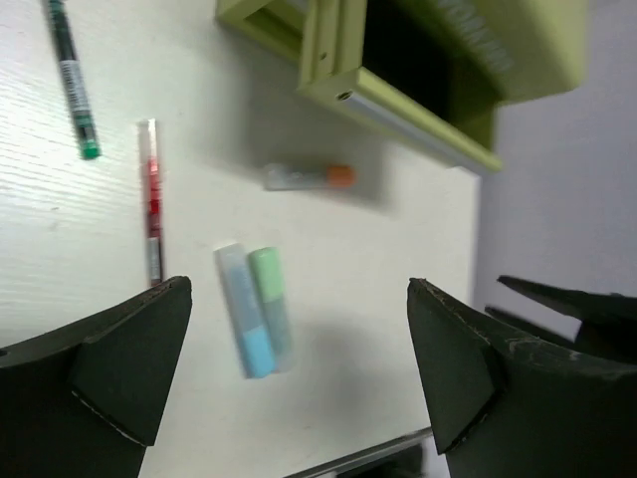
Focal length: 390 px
nearer the camera? the point at (322, 351) or the point at (559, 241)

The point at (322, 351)

Does the camera see the point at (300, 132) from a shorter distance than the point at (408, 226)? Yes or no?

Yes

How far off is the point at (209, 23) from whoever took this picture?

Approx. 314 mm

Check which of the point at (430, 257) and the point at (497, 46) is farther from the camera.

The point at (430, 257)

What is the distance between the point at (209, 23) and the point at (408, 226), measured point to point?

Approx. 347 mm

